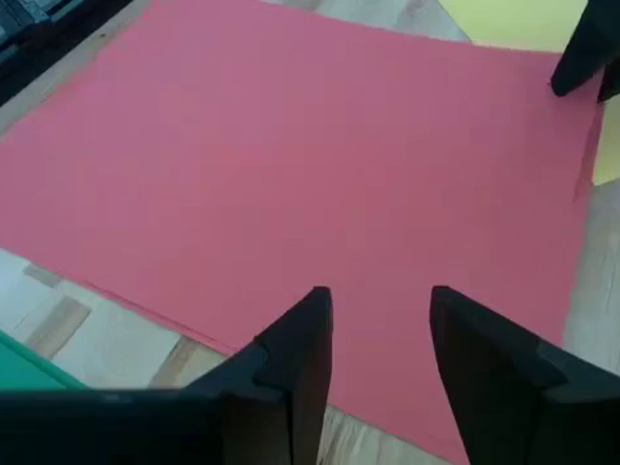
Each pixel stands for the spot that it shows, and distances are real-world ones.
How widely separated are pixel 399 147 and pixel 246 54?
0.127 metres

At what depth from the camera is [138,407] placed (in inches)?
1.38

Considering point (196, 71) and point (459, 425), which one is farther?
point (196, 71)

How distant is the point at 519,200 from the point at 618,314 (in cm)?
7.1

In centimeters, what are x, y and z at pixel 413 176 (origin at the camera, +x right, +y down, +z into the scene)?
(5.8, -3.1, 22.7)

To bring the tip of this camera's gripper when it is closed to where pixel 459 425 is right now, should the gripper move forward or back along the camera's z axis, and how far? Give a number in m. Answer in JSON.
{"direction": "back", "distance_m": 0.024}

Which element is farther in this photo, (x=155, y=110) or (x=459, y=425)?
(x=155, y=110)

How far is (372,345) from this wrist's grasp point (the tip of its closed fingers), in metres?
0.080

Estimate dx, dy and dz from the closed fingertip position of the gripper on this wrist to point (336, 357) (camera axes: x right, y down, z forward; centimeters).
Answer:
(-0.8, 3.4, 7.3)

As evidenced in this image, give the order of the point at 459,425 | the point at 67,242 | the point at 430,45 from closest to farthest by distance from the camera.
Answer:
the point at 459,425 < the point at 67,242 < the point at 430,45

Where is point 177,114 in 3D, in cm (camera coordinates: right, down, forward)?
(-7.9, -7.1, 26.1)

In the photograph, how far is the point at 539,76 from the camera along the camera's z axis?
0.260 metres

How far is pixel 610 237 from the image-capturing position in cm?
20.0

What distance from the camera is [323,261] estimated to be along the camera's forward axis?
205 millimetres

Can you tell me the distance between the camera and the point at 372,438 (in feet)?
0.536

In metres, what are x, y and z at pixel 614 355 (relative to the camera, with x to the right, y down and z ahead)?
(0.134, 0.054, 0.171)

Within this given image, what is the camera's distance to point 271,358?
0.218 feet

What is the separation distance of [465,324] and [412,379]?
0.344ft

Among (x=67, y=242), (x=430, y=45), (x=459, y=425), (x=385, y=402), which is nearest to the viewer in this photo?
(x=459, y=425)

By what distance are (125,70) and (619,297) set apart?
1.033 feet

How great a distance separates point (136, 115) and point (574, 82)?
0.254 m

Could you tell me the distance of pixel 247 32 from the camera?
29.7cm

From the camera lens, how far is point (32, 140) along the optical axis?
257mm

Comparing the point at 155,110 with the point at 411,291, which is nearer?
the point at 411,291

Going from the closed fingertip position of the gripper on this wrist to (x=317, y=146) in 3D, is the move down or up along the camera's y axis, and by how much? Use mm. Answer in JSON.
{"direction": "up", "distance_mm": 69}

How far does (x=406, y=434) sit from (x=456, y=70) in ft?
0.730

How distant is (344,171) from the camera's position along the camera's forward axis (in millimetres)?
232
